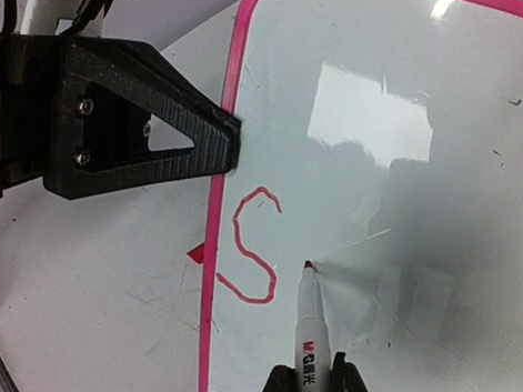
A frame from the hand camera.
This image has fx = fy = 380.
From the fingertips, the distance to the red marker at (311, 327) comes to 1.5 centimeters.
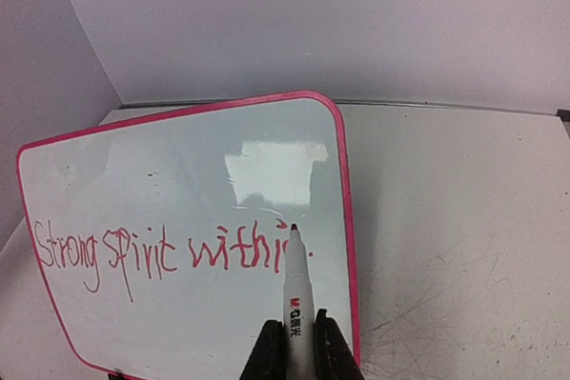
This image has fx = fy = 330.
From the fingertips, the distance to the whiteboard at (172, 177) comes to 19.2 centimeters.
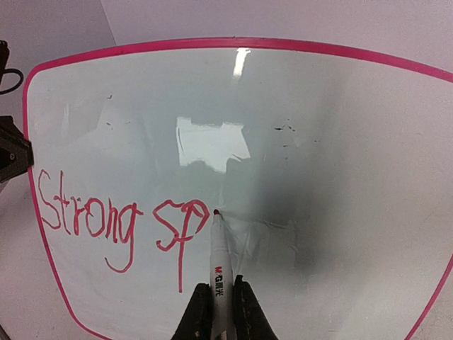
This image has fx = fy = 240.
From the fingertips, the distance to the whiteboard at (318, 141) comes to 9.0 centimeters.
